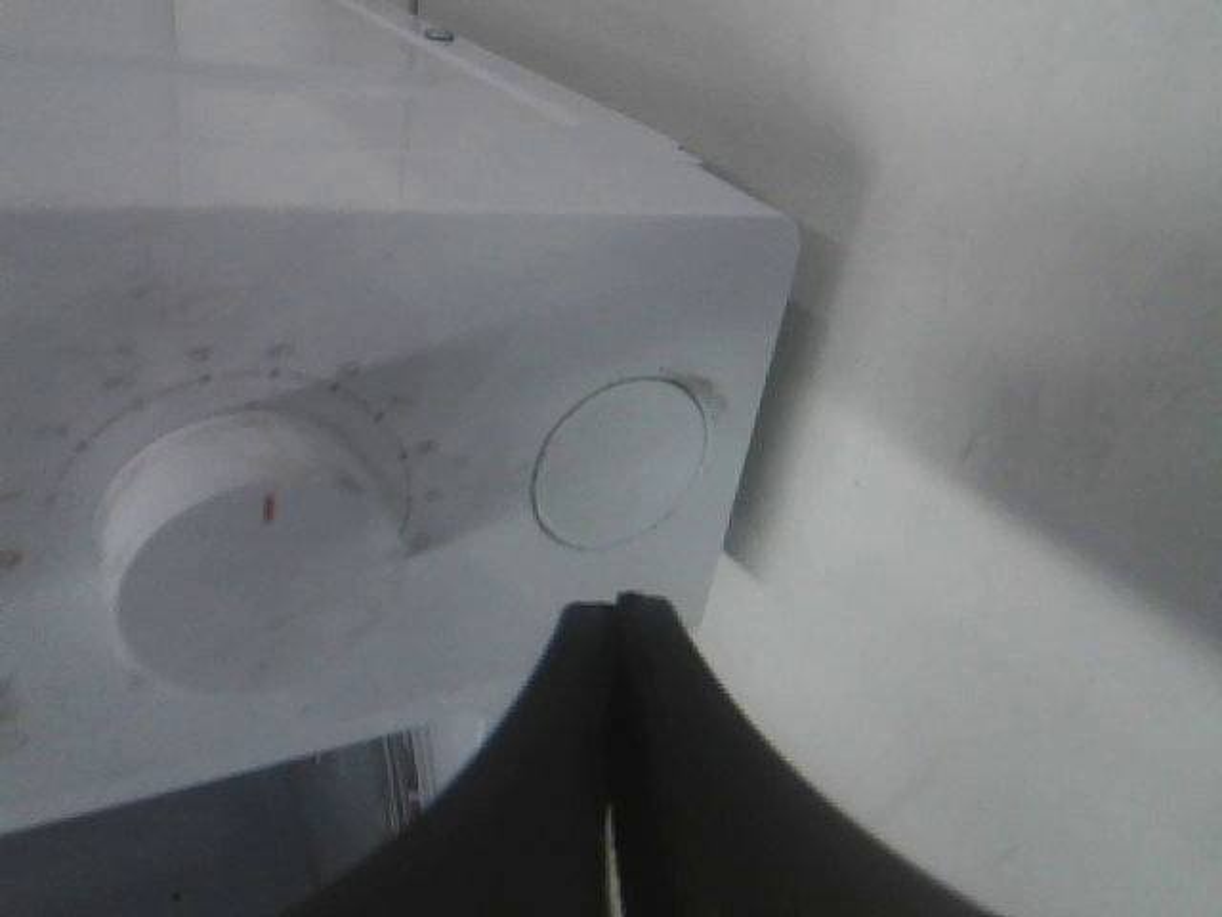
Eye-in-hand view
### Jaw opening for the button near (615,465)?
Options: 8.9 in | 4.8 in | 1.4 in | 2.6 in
1.4 in

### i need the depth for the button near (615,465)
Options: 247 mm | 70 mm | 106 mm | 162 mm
162 mm

